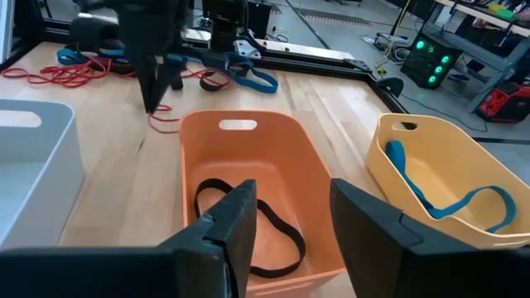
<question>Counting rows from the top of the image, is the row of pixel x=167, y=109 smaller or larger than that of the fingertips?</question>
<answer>The row number is smaller for pixel x=167, y=109.</answer>
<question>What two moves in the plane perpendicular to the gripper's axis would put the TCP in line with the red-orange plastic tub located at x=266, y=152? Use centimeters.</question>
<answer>Shift 0.9 centimeters to the left and 7.8 centimeters down.</answer>
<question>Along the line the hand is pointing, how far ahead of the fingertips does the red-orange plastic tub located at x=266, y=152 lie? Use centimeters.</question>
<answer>24.1 centimeters ahead.</answer>
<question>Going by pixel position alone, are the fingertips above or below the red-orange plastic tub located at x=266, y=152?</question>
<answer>In the picture, the fingertips are below the red-orange plastic tub located at x=266, y=152.</answer>
